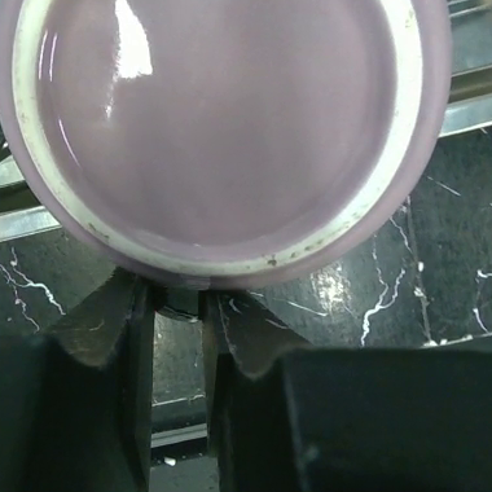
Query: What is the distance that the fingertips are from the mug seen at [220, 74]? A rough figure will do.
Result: 7 cm
